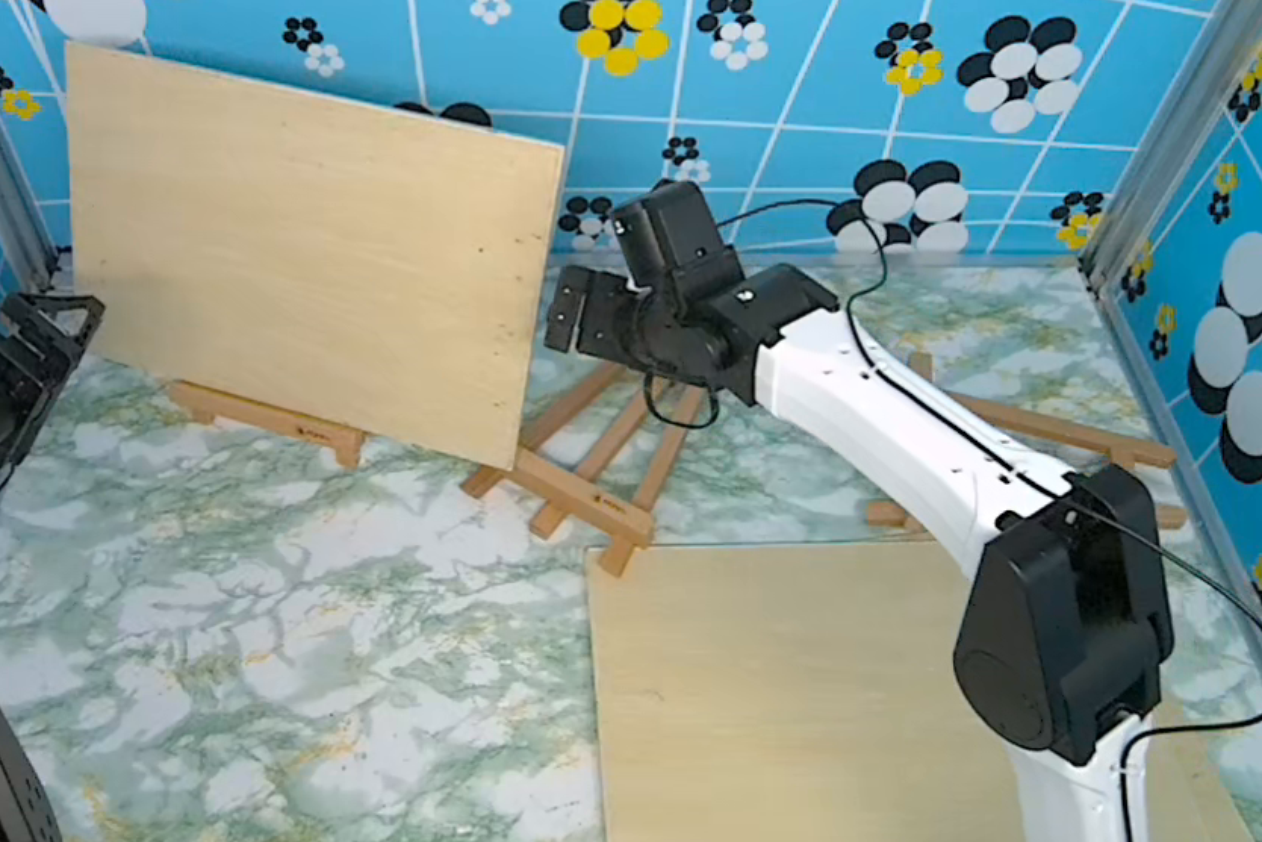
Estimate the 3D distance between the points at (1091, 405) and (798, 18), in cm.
48.0
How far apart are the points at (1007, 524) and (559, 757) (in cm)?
46.2
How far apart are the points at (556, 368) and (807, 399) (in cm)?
51.1
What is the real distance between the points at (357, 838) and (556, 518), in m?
0.32
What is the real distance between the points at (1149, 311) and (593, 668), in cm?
74.2
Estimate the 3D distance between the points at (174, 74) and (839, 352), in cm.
61.4
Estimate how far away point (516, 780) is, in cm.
87.9
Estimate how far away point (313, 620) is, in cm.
96.3
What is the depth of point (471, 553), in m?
1.00
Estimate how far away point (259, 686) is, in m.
0.93
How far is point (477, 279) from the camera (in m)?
0.93
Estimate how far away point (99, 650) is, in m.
0.94
